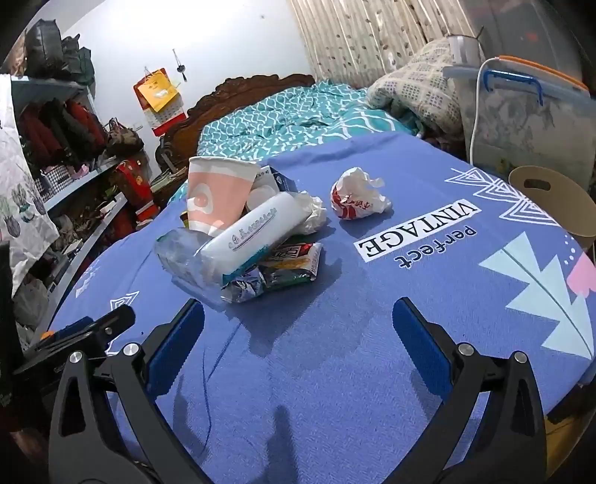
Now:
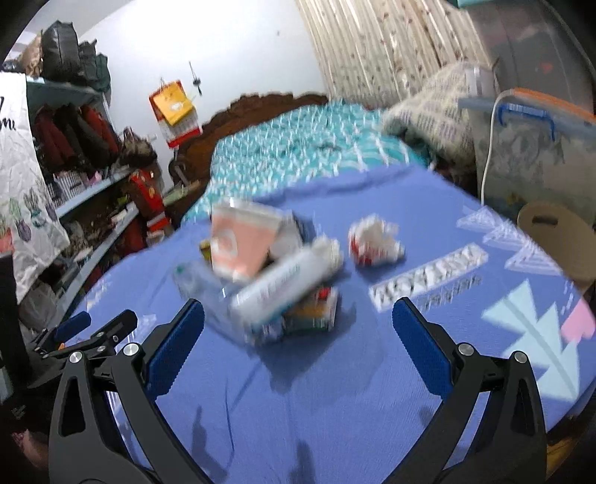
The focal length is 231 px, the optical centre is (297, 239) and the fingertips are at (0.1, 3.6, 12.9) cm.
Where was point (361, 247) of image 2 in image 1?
[344, 199]
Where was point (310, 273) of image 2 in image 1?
[287, 216]
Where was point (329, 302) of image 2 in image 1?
[310, 254]
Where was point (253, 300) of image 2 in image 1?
[224, 245]
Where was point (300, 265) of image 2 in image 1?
[276, 208]
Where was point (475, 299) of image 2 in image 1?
[470, 251]
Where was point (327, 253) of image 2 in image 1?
[307, 204]
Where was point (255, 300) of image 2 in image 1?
[226, 246]
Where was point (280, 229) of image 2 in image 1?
[257, 179]
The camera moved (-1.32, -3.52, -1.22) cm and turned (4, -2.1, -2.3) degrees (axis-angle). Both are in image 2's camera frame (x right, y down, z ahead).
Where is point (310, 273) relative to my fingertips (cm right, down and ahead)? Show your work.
Match in image 1: (287, 216)
Lens distortion: small
Without the rotation = (287, 216) rotated by (-4, 2.1, 2.3) degrees = (296, 232)
Disparity in y = 232 - 273 = -41 px
Pixels from centre = 232 - 239 = -7 px
Depth = (focal length * move down - pixels from centre * move ahead) / disparity = (231 * (-3.52) - (-7) * (-1.22)) / (-41) = (-813.12 - 8.54) / (-41) = -821.66 / (-41) = 20.0 cm
Right of the camera = (x - centre x) * depth / focal length = (310 - 297) * 20.0 / 231 = 1.1 cm
Down from the camera = (y - centre y) * depth / focal length = (273 - 239) * 20.0 / 231 = 2.9 cm
Offset = (right, down, depth) - fingertips = (1.1, 2.9, 20.0) - (0.1, 3.6, 12.9) = (1.0, -0.7, 7.1) cm
Would the fingertips close on that exact spot? no
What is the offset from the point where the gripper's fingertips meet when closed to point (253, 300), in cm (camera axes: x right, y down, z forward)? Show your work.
Match in image 1: (224, 245)
Lens distortion: small
Without the rotation = (224, 245) rotated by (-4, 2.1, 2.3) degrees = (232, 258)
Disparity in y = 258 - 300 = -42 px
Pixels from centre = 258 - 239 = 19 px
Depth = (focal length * move down - pixels from centre * move ahead) / disparity = (231 * (-3.52) - 19 * (-1.22)) / (-42) = (-813.12 - (-23.18)) / (-42) = -789.94 / (-42) = 18.8 cm
Right of the camera ≈ -3.8 cm
Down from the camera ≈ 5.2 cm
Offset = (right, down, depth) - fingertips = (-3.8, 5.2, 18.8) - (0.1, 3.6, 12.9) = (-3.9, 1.6, 5.9) cm
Would the fingertips close on that exact spot? no
